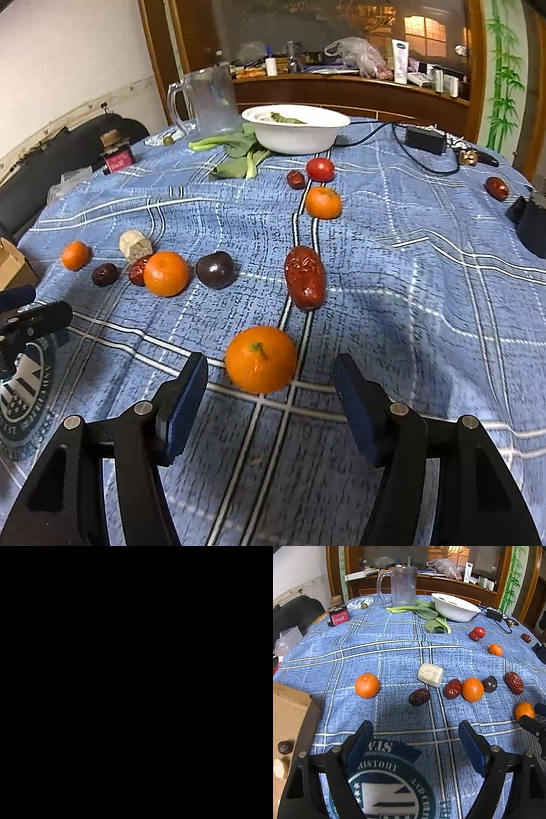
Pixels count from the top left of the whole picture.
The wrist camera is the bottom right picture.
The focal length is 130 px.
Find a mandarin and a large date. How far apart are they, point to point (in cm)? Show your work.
Mandarin: at (367, 685), depth ≈ 15.4 cm
Large date: at (514, 682), depth ≈ 18.0 cm
Offset in the image plane ≈ 23.3 cm
Depth offset = 18.0 − 15.4 = 2.6 cm
Distance = √(offset in the image plane² + depth offset²) = √(23.3² + 2.6²) = 23.4 cm
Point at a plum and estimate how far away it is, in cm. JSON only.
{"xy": [489, 683], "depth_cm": 17.4}
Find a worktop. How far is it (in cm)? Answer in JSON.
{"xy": [395, 654], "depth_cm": 21.1}
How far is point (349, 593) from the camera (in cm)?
86.2
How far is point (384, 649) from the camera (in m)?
0.20
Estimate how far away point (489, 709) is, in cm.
16.6
